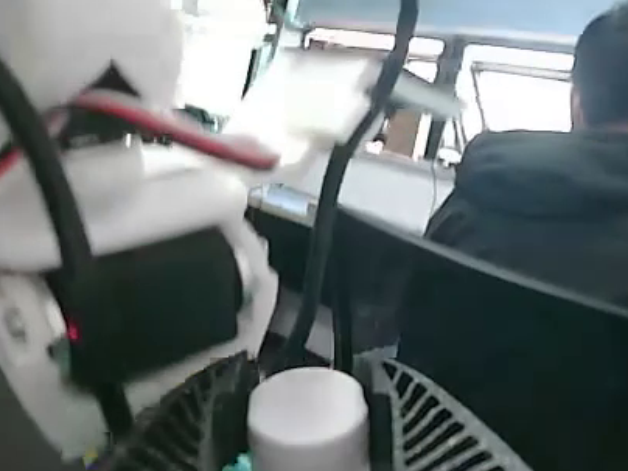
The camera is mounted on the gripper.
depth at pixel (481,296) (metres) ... 0.68
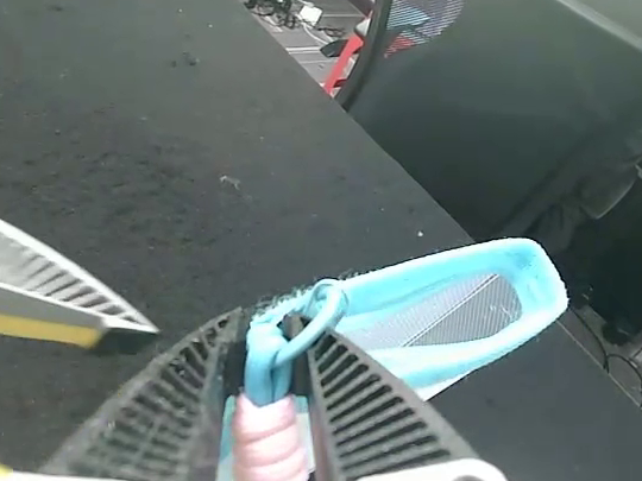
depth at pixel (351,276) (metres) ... 0.44
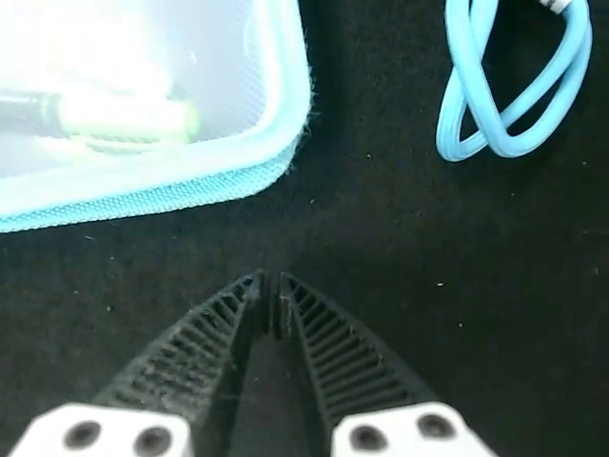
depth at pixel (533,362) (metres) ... 0.14
